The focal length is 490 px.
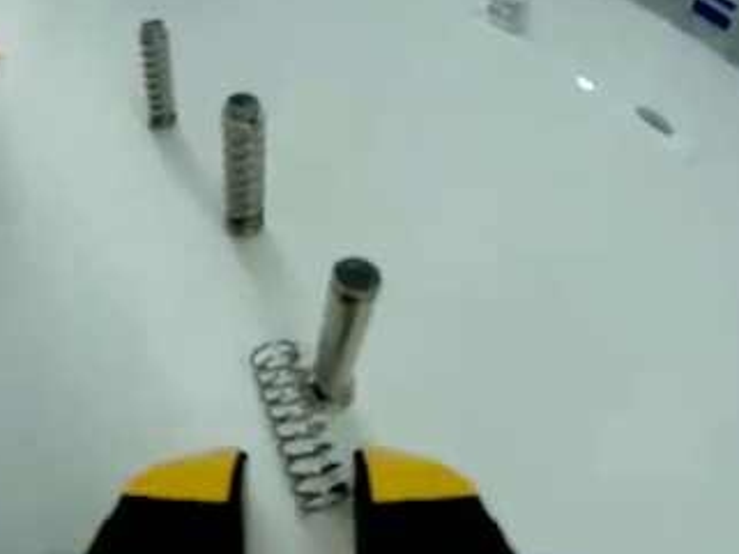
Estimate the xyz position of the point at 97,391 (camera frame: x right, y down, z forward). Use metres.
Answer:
(-0.084, 0.039, 0.133)

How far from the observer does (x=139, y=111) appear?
0.231 meters

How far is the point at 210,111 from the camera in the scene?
0.241m

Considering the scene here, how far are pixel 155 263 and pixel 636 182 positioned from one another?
10.75 inches

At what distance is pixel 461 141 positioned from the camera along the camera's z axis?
25.8cm

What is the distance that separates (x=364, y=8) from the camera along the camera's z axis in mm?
387

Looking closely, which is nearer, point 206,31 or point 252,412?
point 252,412

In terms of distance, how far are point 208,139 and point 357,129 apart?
0.258 feet

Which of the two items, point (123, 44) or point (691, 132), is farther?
point (691, 132)

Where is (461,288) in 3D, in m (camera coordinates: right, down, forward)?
(0.036, 0.005, 0.188)

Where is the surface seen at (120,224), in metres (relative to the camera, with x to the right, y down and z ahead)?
(-0.101, -0.020, 0.178)

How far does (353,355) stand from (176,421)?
5.8 cm

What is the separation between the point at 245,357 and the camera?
153mm

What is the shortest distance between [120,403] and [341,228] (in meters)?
0.110

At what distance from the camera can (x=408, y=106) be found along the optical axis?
27.3 cm

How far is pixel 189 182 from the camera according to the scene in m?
0.201

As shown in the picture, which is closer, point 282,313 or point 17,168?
point 282,313

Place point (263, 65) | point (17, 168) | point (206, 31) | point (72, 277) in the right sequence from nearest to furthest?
1. point (72, 277)
2. point (17, 168)
3. point (263, 65)
4. point (206, 31)

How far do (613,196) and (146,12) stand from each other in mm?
377

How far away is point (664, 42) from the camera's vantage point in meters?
0.565

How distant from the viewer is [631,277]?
0.211 m

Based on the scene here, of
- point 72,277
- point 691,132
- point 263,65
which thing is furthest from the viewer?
point 691,132

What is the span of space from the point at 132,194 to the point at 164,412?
104 mm
